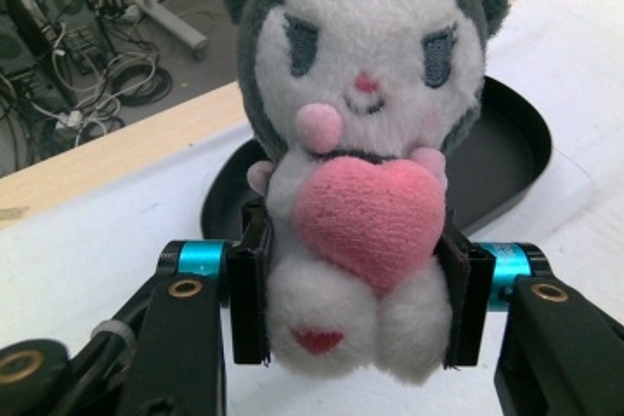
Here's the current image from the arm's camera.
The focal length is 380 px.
Between the plush toy and the tray, the nearer to the camera turns out to be the plush toy.
The estimated width of the pink heart seen at (370, 208) is 1 inch.
From where the picture was taken, the pink heart seen at (370, 208) is about 2 inches away.
